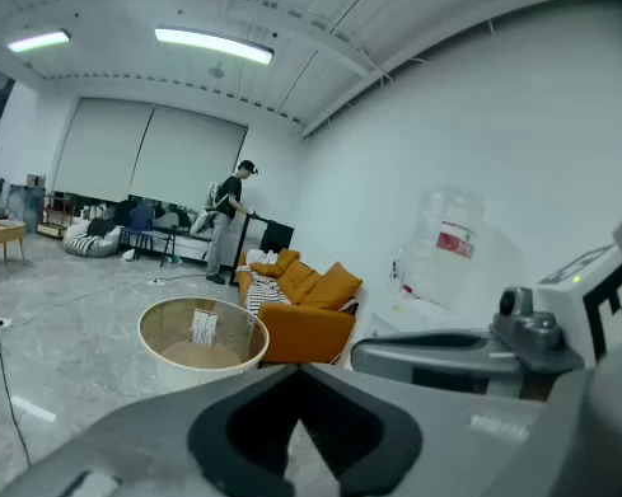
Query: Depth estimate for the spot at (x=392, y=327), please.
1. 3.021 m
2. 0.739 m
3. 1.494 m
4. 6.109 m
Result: 2
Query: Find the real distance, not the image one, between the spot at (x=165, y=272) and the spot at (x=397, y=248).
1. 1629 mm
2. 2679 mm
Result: 2
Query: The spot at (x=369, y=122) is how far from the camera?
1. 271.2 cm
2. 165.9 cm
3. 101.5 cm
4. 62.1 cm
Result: 2
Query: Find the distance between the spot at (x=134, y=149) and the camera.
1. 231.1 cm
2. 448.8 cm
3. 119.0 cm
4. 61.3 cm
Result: 1
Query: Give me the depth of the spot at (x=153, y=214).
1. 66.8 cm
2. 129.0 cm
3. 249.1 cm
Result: 3
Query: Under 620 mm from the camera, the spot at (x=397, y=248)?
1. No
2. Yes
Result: 1
